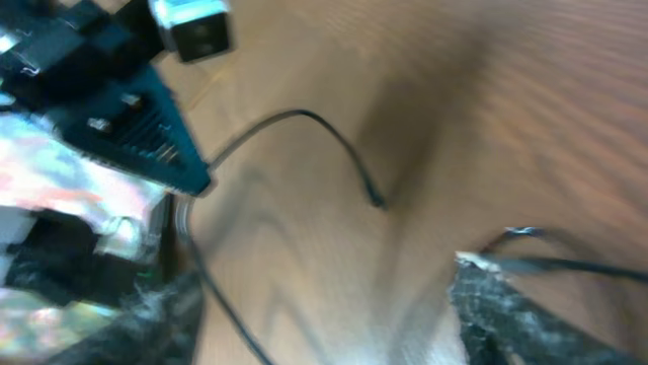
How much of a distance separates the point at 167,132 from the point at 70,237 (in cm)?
30.0

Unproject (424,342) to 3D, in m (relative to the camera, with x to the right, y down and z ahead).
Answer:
(0.062, 0.096, 0.195)

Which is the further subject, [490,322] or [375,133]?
[375,133]

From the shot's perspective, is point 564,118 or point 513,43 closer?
point 564,118

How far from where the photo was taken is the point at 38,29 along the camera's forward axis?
0.588ft

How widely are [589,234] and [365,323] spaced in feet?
0.47

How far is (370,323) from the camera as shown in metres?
0.23

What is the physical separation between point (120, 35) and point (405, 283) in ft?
0.75

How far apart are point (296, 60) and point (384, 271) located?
0.44 m

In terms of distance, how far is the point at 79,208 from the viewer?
93.8 centimetres

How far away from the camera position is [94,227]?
418 mm

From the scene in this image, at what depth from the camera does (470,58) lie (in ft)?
0.96

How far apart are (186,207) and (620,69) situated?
545 millimetres

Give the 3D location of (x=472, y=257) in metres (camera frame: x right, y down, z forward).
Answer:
(0.094, 0.047, 0.203)

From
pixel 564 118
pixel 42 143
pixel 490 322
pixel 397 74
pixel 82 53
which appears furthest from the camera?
pixel 42 143

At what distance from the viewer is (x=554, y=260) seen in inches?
6.86

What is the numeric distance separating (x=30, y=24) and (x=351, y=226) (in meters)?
0.25

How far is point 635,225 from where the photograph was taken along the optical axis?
0.525ft

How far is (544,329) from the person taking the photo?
63mm

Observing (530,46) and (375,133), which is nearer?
(530,46)

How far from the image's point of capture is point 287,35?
2.181 ft

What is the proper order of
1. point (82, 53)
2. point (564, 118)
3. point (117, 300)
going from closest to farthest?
point (82, 53)
point (564, 118)
point (117, 300)

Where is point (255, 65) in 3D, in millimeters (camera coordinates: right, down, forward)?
(-140, -247, 701)
